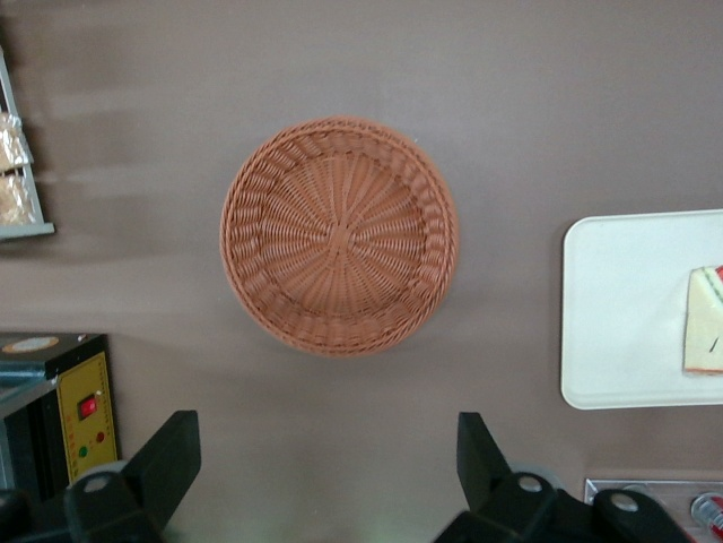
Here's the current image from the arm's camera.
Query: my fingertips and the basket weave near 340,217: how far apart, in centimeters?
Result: 43.1 centimeters.
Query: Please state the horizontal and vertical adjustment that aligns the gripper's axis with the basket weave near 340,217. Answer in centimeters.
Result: 1.7 centimeters to the left, then 6.1 centimeters up.
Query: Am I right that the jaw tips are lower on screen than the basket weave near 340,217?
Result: Yes.
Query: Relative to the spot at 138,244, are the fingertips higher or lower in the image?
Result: Lower.
